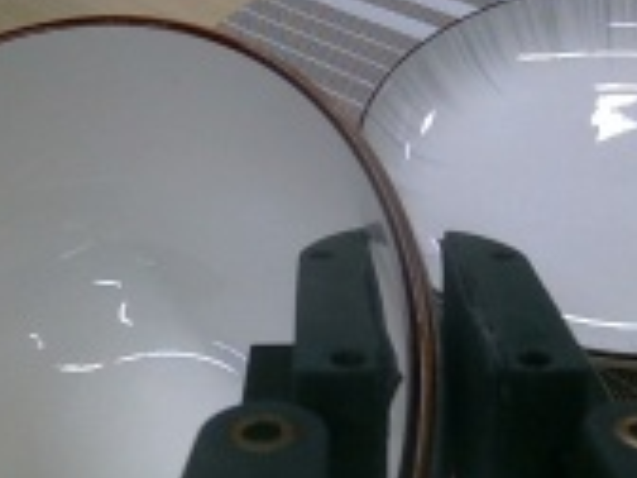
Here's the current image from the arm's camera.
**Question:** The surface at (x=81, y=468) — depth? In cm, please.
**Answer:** 17.6

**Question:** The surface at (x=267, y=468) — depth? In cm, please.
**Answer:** 6.4

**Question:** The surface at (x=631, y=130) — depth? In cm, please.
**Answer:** 30.0

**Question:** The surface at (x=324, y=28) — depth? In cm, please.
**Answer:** 40.3

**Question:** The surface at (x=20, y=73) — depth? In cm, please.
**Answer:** 17.5

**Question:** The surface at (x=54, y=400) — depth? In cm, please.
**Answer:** 18.2

